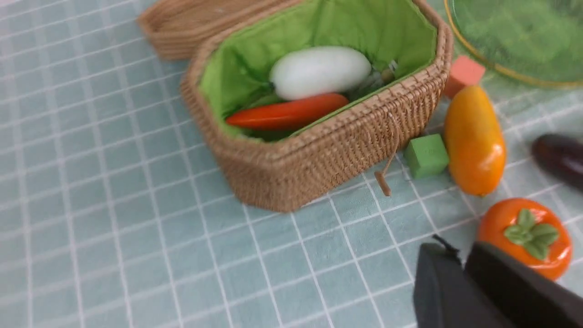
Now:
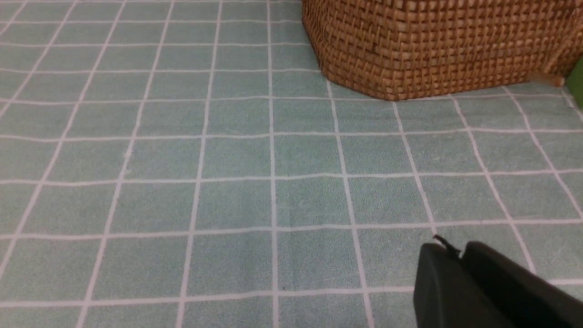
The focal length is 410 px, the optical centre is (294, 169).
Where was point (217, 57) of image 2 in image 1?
[157, 204]
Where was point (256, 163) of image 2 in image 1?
[213, 296]
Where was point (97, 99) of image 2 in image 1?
[87, 275]
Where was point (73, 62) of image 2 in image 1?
[52, 243]
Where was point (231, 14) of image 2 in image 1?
[152, 148]
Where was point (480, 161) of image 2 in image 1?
[351, 250]
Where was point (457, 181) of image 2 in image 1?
[338, 272]
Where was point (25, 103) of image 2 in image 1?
[37, 295]
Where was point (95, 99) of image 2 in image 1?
[85, 275]
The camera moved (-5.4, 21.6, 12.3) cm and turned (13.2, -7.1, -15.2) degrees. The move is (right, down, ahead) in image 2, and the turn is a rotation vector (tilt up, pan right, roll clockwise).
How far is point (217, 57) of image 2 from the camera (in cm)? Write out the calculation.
Same point in image 1: (157, 204)
Lens distortion: small
Without the rotation = (157, 204) rotated by (-13.2, 7.1, 15.2) degrees = (190, 267)
Shift in y = 267 − 57 = 210 px
Pixels from centre = 267 − 169 = 98 px
Depth = (focal length × move down − pixels from centre × move ahead) ÷ shift = (410 × 21.6 − 98 × 12.3) ÷ 210 = (8856 − 1205.4) ÷ 210 = 7650.6 ÷ 210 = 36.4 cm
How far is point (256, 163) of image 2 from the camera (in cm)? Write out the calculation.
Same point in image 1: (213, 296)
Lens distortion: small
Without the rotation = (213, 296) rotated by (-13.2, 7.1, 15.2) degrees = (213, 382)
Shift in y = 382 − 163 = 219 px
Pixels from centre = 382 − 169 = 213 px
Depth = (focal length × move down − pixels from centre × move ahead) ÷ shift = (410 × 21.6 − 213 × 12.3) ÷ 219 = (8856 − 2619.9) ÷ 219 = 6236.1 ÷ 219 = 28.5 cm
